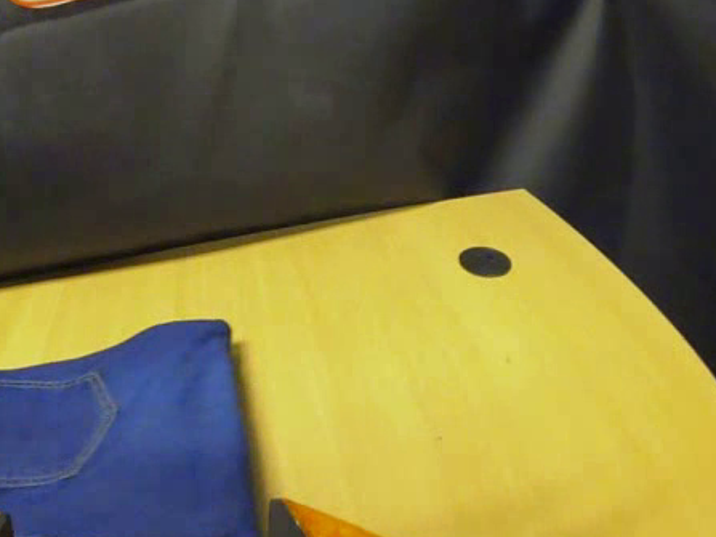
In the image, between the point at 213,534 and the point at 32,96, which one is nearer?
the point at 213,534

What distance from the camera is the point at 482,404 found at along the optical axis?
0.39m

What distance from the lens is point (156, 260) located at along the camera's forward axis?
57.8 cm

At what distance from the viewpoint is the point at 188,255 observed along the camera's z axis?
58.1cm

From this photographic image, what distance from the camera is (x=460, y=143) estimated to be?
2.039ft

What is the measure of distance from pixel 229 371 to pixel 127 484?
125 millimetres

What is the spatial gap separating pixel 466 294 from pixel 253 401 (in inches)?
9.32

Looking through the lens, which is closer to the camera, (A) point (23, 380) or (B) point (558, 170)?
(A) point (23, 380)

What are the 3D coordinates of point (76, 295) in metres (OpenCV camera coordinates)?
(-0.319, 0.034, 0.520)

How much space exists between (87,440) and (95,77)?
0.40m

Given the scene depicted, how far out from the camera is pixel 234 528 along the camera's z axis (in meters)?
0.26

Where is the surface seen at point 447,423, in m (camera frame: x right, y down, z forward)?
(0.075, 0.126, 0.371)

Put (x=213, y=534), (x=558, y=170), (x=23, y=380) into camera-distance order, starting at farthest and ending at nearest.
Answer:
(x=558, y=170) → (x=23, y=380) → (x=213, y=534)

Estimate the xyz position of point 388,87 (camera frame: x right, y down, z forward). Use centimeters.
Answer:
(5.0, -22.5, 55.1)

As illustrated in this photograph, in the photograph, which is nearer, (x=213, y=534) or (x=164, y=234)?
(x=213, y=534)

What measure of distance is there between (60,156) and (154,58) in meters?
0.16

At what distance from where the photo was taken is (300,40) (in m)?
0.49

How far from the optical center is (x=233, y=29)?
46.4 centimetres

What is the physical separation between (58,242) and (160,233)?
127 millimetres

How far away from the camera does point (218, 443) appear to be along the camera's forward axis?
0.30 metres

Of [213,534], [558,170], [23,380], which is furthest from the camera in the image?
[558,170]

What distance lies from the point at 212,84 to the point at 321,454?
409mm

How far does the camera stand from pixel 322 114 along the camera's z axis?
544 mm
